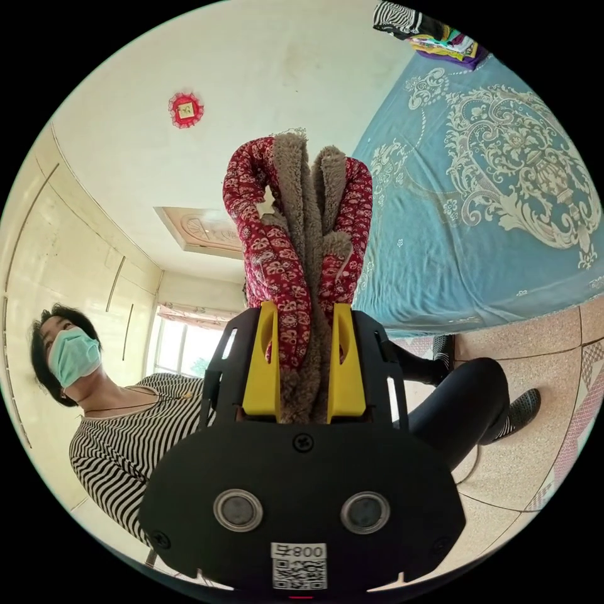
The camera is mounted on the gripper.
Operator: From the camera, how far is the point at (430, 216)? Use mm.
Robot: around 279 mm
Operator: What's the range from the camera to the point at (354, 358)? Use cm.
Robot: around 7.7 cm
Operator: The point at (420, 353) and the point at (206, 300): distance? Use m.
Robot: around 3.179 m
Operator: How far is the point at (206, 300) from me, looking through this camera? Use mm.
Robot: around 2895 mm
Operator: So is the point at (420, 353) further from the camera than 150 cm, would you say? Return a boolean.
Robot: false
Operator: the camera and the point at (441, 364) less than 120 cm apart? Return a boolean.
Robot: true
